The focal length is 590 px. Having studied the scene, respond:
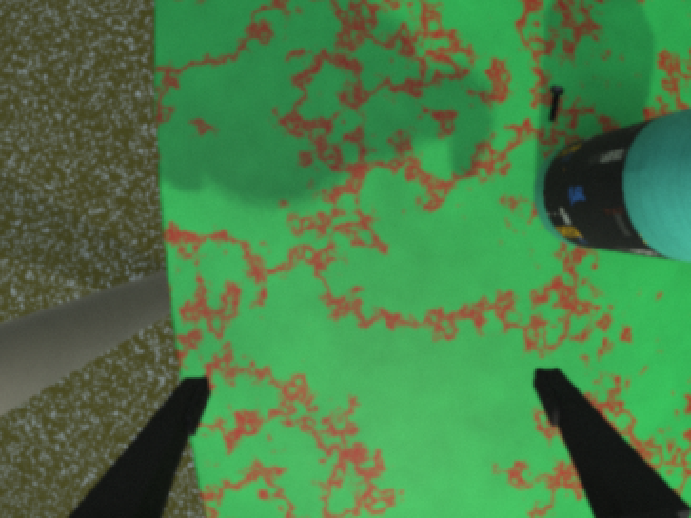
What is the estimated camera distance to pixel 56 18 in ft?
3.92

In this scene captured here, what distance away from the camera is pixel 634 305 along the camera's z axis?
0.991ft

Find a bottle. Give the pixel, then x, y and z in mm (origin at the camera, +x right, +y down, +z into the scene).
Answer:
(690, 185), at (108, -23, 161)

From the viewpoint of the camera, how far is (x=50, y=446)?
49.92 inches

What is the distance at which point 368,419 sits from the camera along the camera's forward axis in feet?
1.00

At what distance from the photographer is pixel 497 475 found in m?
0.31

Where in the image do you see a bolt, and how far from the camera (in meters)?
[554, 101], 0.288 meters

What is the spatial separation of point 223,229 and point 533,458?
0.21m

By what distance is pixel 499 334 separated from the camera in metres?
0.30

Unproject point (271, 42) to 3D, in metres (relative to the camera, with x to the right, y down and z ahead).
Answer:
(-0.040, -0.112, 0.290)

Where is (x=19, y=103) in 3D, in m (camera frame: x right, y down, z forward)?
(-0.772, -0.362, 1.210)

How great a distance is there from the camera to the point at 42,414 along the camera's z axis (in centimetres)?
126.2

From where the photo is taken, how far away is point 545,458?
1.009ft
